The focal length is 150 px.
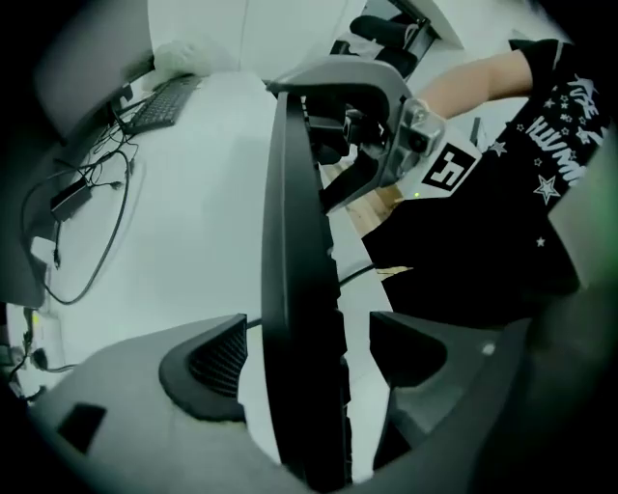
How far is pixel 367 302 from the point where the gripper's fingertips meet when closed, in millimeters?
109

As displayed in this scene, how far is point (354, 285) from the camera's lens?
0.191 meters

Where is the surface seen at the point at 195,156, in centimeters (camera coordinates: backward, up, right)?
(-20.5, 16.4, -21.2)

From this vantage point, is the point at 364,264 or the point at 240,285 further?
the point at 364,264

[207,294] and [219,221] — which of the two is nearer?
[207,294]

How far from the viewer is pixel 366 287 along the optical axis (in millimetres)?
196

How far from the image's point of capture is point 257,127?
0.912ft

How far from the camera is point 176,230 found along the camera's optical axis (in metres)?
0.154

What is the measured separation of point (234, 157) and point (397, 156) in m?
0.257

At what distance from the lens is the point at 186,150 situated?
204mm

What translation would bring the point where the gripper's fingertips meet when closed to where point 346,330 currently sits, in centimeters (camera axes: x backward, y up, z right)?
(-5.5, -5.5, 3.8)

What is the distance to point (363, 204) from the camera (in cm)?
147.9

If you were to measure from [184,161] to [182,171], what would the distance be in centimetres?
2.7

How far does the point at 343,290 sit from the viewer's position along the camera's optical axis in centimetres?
18.4

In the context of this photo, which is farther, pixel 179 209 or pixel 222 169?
pixel 222 169

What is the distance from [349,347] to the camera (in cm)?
15.8

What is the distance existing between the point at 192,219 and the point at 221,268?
0.085 meters

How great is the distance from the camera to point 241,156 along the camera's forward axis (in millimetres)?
230

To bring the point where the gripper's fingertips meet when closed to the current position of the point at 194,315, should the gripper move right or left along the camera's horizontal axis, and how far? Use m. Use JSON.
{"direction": "left", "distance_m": 0.135}

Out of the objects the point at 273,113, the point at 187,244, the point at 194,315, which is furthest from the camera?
the point at 273,113

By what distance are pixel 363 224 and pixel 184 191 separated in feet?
4.596

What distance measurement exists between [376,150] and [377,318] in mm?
154

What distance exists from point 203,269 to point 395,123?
244 mm

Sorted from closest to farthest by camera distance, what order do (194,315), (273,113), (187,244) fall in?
(194,315), (187,244), (273,113)

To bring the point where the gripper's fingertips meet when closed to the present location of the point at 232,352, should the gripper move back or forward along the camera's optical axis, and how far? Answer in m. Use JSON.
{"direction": "back", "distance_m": 0.052}

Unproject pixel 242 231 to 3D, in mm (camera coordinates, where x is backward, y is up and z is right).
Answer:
(-178, 18, -87)

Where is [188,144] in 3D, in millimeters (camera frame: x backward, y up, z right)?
(-212, 207, -250)
